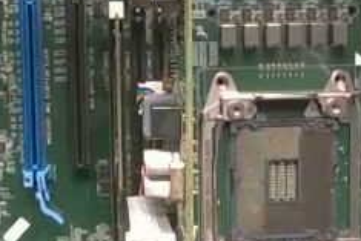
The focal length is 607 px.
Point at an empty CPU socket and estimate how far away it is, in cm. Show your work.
Location: (277, 178)
Edge pixels: (231, 182), (333, 180)
Span in the image = √((333 - 231)² + (182 - 180)²) = 102 px
Actual span ≈ 4.9 cm
Depth = focal length · actual span / span in the image = 607 · 4.9 / 102 = 29.2 cm
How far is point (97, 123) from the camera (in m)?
0.281
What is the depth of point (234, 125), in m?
0.282
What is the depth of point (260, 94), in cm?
28.1
